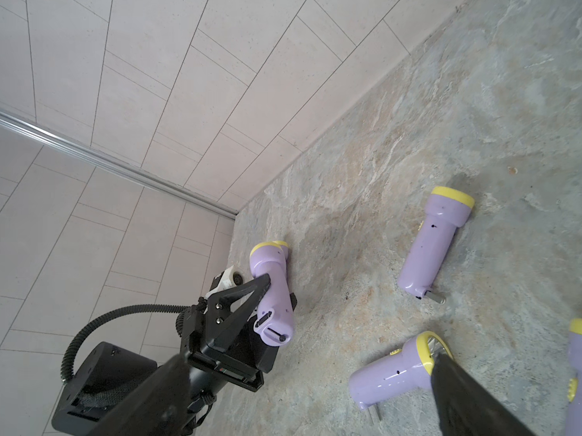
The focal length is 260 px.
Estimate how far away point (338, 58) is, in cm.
52.6
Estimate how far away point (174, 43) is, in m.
0.52
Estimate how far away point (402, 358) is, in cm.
27.8
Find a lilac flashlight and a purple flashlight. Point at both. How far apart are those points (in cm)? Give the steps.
Lilac flashlight: at (275, 324), depth ≈ 26.2 cm
Purple flashlight: at (449, 205), depth ≈ 29.2 cm
Difference in the image plane ≈ 22.0 cm
Depth difference = 29.2 - 26.2 = 3.0 cm
Total distance = sqrt(difference in the image plane^2 + depth difference^2) = sqrt(22.0^2 + 3.0^2) = 22.2 cm
